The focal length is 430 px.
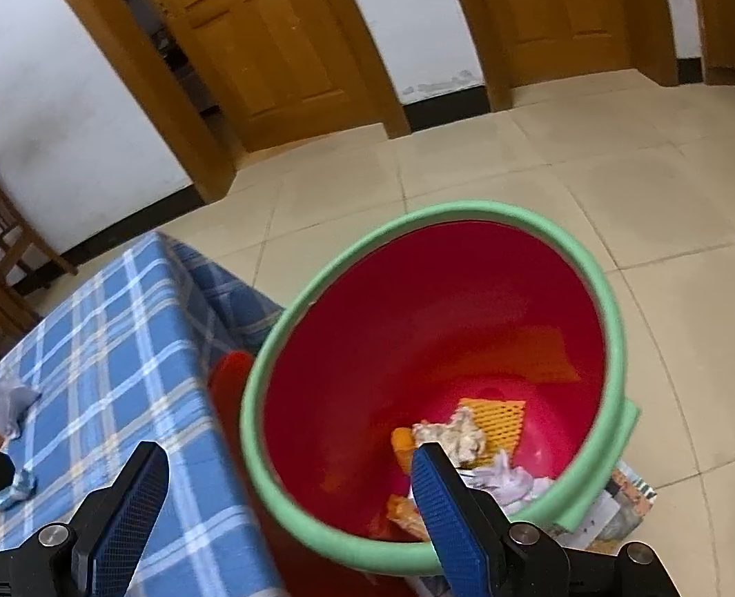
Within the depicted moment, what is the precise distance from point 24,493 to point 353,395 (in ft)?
0.995

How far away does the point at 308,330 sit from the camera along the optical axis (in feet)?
1.085

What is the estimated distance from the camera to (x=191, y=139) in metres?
1.699

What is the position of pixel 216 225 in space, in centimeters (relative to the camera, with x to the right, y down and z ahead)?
(-62.4, -31.6, 169.9)

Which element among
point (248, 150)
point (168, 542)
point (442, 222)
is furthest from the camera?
point (248, 150)

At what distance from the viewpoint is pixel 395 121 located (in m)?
1.634

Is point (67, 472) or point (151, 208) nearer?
point (67, 472)

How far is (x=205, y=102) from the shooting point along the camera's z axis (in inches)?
81.87

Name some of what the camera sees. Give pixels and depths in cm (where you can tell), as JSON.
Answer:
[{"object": "red stool", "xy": [324, 591]}, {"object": "blue checked table", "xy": [110, 388], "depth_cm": 28.4}]

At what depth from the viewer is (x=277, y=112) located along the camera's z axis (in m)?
1.899

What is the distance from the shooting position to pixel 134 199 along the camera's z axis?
1.844 meters

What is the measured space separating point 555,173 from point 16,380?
136.7 centimetres

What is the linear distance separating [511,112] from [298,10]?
95.1cm

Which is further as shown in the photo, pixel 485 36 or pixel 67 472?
pixel 485 36

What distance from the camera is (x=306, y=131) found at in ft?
6.407

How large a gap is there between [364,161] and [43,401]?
1480 mm

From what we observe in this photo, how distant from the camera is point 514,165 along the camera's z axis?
1285mm

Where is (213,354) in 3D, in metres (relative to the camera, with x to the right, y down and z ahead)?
(-0.170, 0.061, 0.449)
